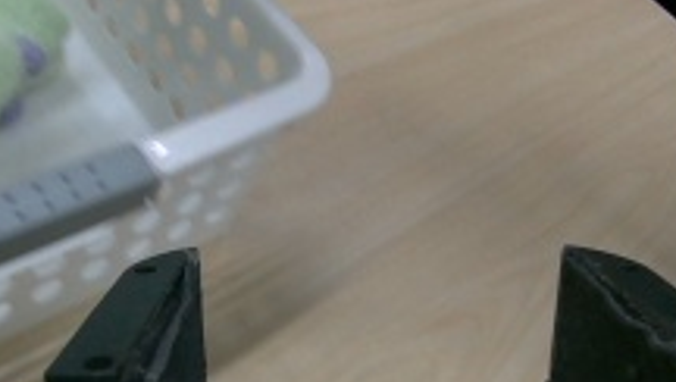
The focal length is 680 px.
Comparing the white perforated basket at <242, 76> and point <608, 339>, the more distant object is the white perforated basket at <242, 76>.
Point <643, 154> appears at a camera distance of 0.382 meters.
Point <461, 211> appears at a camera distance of 0.302 meters.
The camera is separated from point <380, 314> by 0.251 meters.
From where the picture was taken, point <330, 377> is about 0.228 meters away.
